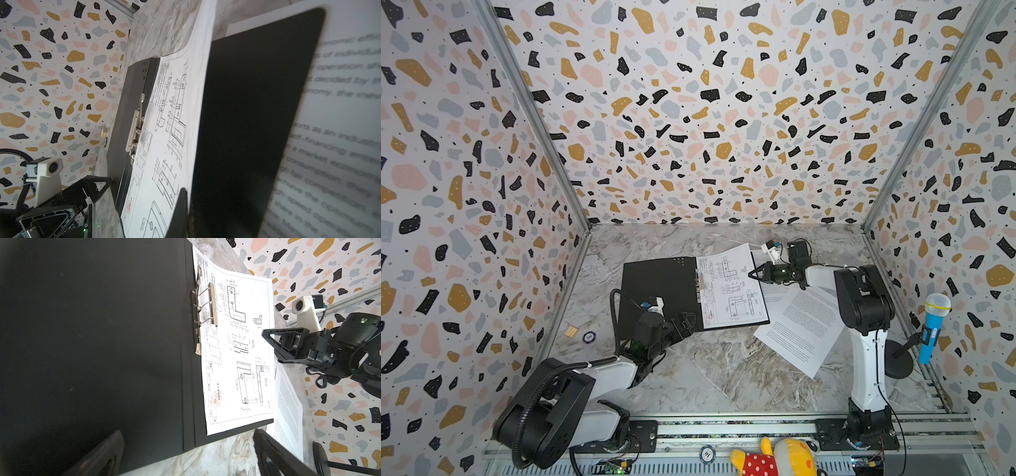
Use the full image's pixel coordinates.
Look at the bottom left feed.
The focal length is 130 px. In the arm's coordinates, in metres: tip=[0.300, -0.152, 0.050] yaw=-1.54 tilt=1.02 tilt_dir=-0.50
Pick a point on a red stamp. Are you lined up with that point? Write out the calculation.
Red stamp: at (216, 399)
Spot straight below the gripper: (161, 435)
Offset right in the picture ≈ 0.085 m
Offset up in the picture ≈ 0.035 m
Picture right, in the arm's axes = (cos(yaw), sin(yaw)) = (cos(-1.54), sin(-1.54)) = (0.031, -1.000)
Picture up, in the arm's axes = (-sin(yaw), cos(yaw)) = (1.000, 0.031)
Move = offset right × picture right + offset up × picture up = 0.085 × (0.031, -1.000) + 0.035 × (1.000, 0.031) = (0.038, -0.084) m
Goal = tip + move = (0.300, -0.152) + (0.038, -0.084) = (0.338, -0.236) m
Distance to move = √(0.038² + (-0.084)²) = 0.092 m
Lined up (within 0.02 m)? 0.092 ≥ 0.02, so no
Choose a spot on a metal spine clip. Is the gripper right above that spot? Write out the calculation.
Metal spine clip: at (205, 313)
Spot straight below the gripper: (161, 435)
Offset right in the picture ≈ 0.068 m
Offset up in the picture ≈ 0.158 m
Picture right, in the arm's axes = (cos(yaw), sin(yaw)) = (cos(-1.54), sin(-1.54)) = (0.031, -1.000)
Picture up, in the arm's axes = (-sin(yaw), cos(yaw)) = (1.000, 0.031)
Move = offset right × picture right + offset up × picture up = 0.068 × (0.031, -1.000) + 0.158 × (1.000, 0.031) = (0.160, -0.063) m
Goal = tip + move = (0.300, -0.152) + (0.160, -0.063) = (0.460, -0.215) m
Distance to move = √(0.160² + (-0.063)²) = 0.172 m
Lined up (within 0.02 m)? 0.172 ≥ 0.02, so no
